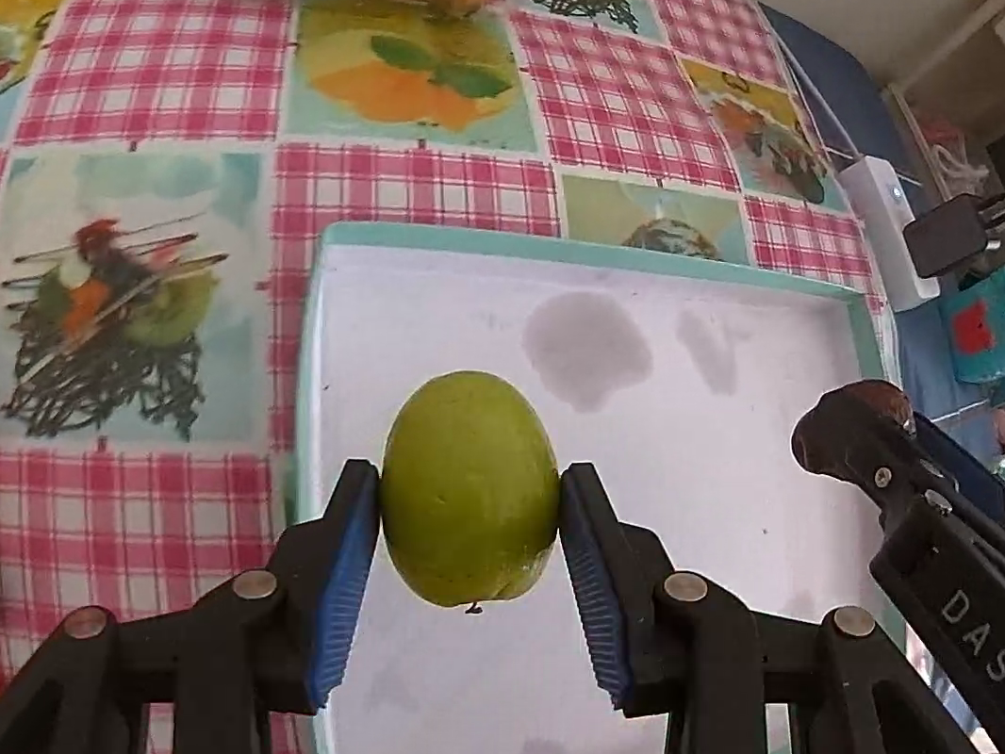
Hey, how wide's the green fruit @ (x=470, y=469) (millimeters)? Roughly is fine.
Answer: About 34 millimetres
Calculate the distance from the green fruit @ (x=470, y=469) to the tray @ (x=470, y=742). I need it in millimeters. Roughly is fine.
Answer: About 138 millimetres
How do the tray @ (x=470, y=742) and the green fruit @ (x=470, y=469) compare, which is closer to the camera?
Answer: The green fruit
